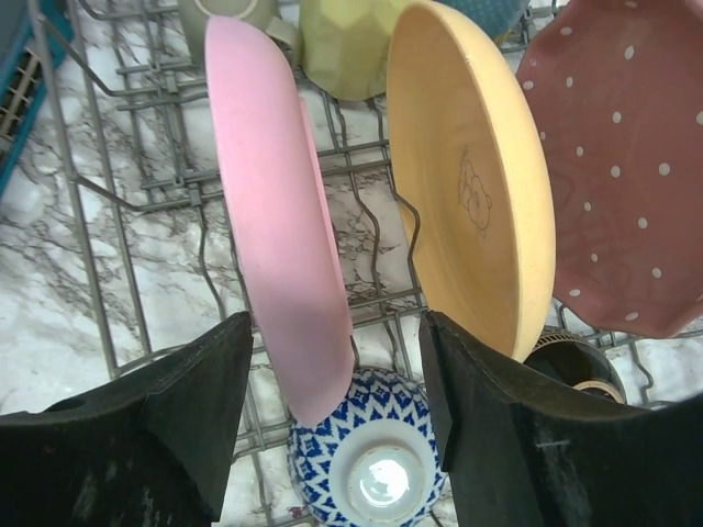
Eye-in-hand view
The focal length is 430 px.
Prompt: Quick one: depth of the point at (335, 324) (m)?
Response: 0.150

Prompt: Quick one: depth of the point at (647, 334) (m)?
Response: 0.238

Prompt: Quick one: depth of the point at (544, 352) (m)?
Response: 0.299

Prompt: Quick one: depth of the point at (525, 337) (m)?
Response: 0.166

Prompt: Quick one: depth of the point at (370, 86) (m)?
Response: 0.306

